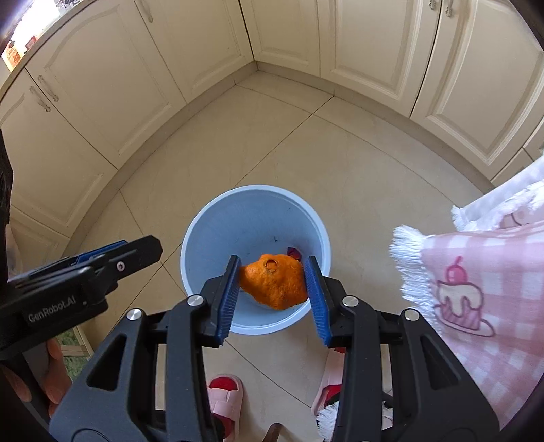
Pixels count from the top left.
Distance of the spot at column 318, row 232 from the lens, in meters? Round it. I'd estimate 0.32 m.
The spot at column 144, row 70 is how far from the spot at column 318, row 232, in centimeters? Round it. 84 cm
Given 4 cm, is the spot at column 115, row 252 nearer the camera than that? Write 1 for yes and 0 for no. 0
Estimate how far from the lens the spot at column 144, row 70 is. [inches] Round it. Estimated at 22 in.
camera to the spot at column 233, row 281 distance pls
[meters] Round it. Looks like 0.10 m.
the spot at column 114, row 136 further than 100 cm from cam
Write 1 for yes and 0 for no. 0
